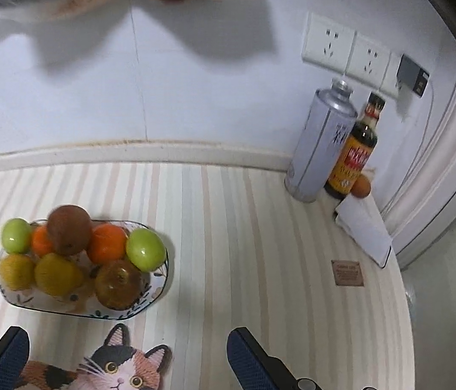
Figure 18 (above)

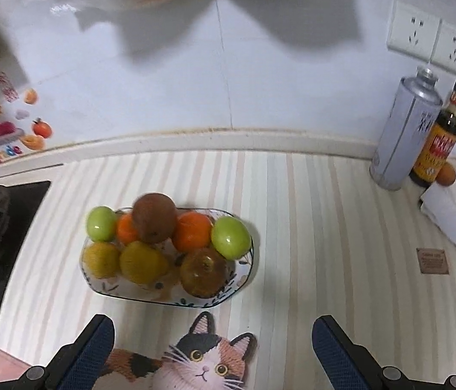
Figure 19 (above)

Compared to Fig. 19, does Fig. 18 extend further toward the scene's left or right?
right
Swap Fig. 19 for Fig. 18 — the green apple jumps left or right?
left
